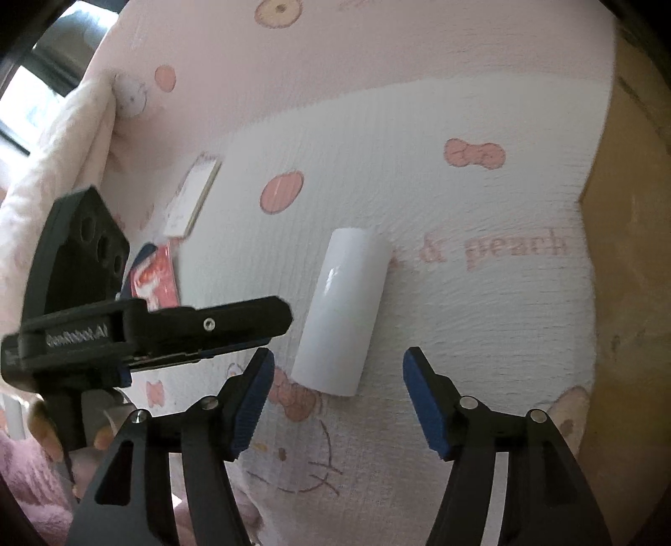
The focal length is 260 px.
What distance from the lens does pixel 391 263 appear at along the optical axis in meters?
0.18

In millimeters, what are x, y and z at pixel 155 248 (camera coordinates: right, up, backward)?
(-281, 55, -326)

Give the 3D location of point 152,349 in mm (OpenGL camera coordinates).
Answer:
(-73, -26, -81)

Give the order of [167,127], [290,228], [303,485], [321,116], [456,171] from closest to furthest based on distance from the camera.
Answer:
[303,485] → [456,171] → [290,228] → [321,116] → [167,127]

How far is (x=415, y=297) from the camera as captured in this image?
0.547 feet

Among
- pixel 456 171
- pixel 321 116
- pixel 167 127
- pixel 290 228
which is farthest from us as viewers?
pixel 167 127

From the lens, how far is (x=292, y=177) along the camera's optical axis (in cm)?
26.0

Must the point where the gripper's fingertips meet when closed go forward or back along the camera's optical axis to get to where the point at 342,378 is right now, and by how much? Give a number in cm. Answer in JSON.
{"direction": "forward", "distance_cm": 2.4}

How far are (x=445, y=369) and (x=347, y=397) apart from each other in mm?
67

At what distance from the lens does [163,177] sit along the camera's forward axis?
46.2 cm

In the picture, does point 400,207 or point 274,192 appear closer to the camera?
point 400,207

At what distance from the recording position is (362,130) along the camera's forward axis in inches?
9.38

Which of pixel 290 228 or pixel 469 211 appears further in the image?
pixel 290 228

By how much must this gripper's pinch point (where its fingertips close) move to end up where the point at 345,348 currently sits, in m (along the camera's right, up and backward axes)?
(0.004, -0.003, -0.026)

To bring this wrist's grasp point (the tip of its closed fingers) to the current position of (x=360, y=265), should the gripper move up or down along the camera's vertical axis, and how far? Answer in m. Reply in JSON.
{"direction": "up", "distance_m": 0.048}

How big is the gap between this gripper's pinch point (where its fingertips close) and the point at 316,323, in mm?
38

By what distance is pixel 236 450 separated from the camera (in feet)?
0.21

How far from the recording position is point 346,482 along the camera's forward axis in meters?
0.14

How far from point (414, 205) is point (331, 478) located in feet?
0.69

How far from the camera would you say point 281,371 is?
0.630 ft

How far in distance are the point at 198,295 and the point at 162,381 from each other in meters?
0.13

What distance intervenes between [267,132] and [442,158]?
25.6 cm

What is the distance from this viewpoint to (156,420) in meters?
0.06

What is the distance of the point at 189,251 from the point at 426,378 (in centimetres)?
32.8

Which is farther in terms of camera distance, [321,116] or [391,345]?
[321,116]

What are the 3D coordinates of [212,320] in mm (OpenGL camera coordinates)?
(-56, -17, -105)

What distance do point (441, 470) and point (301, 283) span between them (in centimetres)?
17.4
